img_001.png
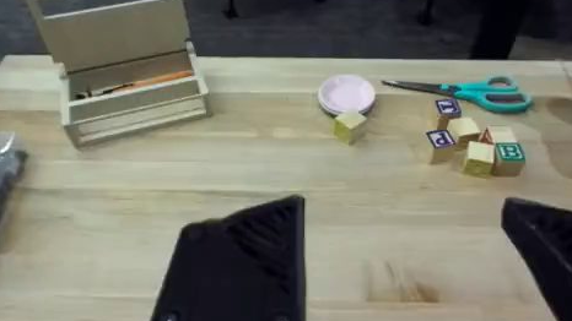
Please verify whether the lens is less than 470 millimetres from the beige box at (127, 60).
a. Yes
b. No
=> b.
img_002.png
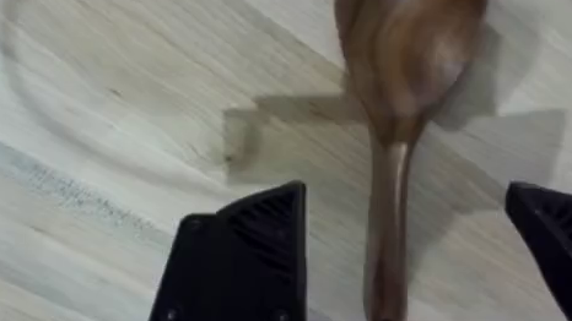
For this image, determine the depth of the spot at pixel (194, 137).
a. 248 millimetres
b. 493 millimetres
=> a.
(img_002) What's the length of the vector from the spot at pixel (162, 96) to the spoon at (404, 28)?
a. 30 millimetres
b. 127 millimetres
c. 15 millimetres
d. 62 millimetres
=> b.
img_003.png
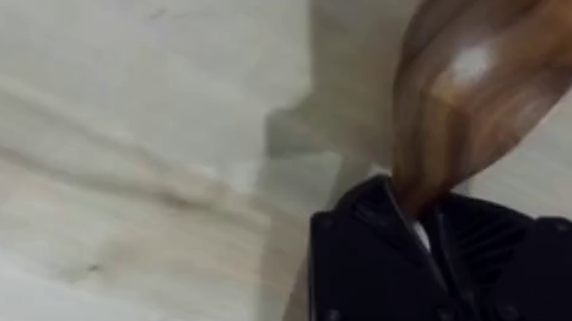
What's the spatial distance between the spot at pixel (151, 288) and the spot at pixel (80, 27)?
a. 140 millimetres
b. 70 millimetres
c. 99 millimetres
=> a.
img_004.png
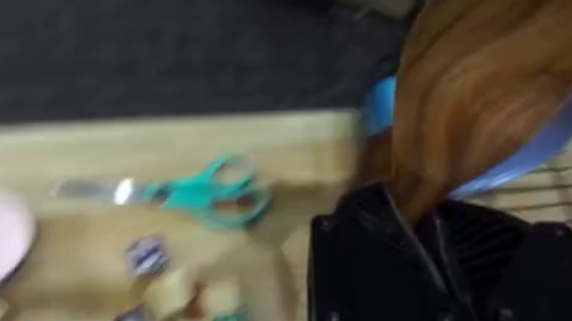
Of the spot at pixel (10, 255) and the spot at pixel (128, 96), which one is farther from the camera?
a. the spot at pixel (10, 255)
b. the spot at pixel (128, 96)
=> b.
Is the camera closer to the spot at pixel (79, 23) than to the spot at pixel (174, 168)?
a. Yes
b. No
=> b.
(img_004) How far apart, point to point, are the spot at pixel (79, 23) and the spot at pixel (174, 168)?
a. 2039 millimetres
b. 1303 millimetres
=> b.
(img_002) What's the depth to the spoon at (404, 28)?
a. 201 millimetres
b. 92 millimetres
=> a.
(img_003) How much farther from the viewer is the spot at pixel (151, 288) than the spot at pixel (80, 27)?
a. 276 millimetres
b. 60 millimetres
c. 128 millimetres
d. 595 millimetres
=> b.
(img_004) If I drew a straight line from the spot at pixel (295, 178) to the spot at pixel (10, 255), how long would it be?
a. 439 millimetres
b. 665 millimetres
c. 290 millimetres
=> c.
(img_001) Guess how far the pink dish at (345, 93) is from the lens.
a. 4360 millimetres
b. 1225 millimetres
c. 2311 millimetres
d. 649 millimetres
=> d.
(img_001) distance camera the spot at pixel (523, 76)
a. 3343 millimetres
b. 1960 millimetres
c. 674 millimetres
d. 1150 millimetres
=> c.
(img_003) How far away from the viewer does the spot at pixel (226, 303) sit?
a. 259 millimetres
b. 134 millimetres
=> a.
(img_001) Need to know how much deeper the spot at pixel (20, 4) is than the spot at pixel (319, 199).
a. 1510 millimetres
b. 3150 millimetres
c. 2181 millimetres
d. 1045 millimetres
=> c.
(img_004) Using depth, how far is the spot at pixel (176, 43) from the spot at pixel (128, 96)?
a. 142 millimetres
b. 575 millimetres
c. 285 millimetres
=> c.
